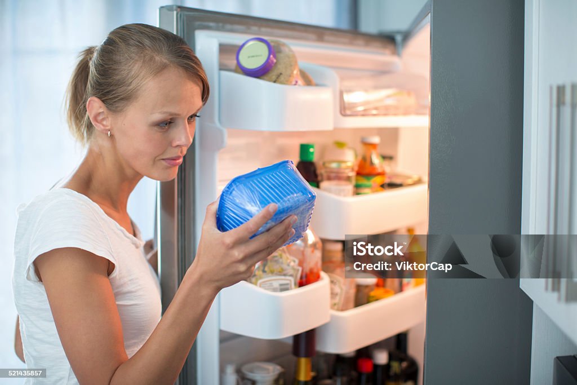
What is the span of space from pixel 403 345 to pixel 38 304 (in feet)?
3.11

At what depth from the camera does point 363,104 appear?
44.8 inches

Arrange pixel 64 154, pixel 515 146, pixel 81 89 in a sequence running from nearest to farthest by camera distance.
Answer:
pixel 515 146 → pixel 81 89 → pixel 64 154

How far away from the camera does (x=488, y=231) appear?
31.1 inches

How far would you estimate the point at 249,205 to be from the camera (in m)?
0.67

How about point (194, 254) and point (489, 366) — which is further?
point (194, 254)

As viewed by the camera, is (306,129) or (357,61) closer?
(306,129)

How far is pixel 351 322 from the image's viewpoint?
112 centimetres

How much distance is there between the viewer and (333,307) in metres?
1.16

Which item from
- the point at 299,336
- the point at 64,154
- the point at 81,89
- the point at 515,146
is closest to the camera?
the point at 515,146

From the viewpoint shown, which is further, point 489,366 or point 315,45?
point 315,45

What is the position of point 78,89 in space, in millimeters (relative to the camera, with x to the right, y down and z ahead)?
(-374, -184, 938)

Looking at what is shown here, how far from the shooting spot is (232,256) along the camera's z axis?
0.67 m

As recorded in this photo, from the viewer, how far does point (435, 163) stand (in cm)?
79

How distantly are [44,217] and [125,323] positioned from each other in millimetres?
226

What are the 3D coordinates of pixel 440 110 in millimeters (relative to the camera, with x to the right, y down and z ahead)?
(225, -121, 783)

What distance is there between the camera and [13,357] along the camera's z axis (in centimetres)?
139

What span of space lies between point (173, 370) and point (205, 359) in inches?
12.8

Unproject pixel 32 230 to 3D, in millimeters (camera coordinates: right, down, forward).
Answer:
(-383, 57, 791)

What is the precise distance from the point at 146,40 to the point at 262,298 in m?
0.49

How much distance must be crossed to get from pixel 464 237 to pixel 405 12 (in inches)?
47.0

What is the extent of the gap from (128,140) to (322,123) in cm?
36

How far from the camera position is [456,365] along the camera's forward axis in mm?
812
